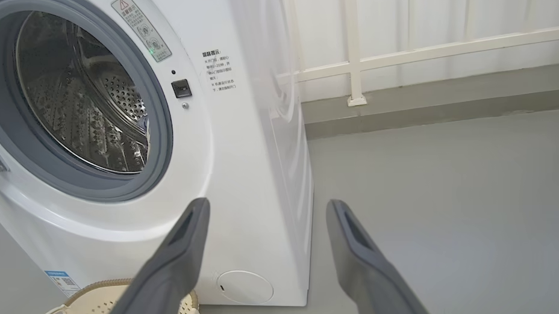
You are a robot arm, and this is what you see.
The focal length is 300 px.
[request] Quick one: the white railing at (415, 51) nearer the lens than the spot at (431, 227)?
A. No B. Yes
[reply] A
